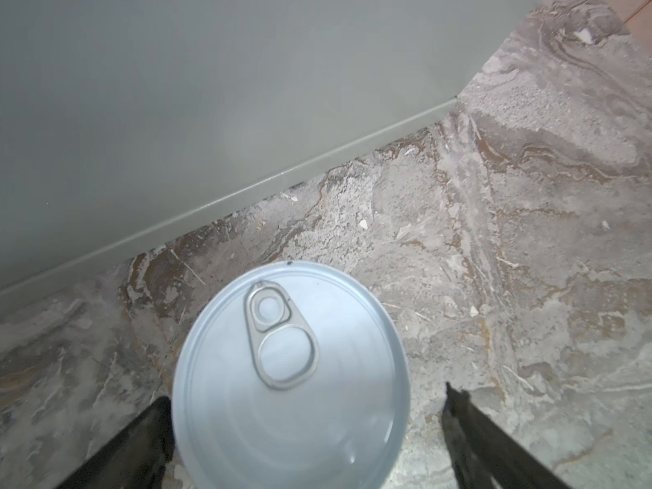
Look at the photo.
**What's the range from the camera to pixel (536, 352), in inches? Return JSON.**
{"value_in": 7}

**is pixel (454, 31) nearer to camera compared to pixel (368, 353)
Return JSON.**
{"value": false}

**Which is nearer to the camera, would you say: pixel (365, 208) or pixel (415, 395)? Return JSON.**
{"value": "pixel (415, 395)"}

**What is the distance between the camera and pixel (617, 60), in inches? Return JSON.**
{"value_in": 12}

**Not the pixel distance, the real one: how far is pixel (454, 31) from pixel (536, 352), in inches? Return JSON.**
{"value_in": 7}

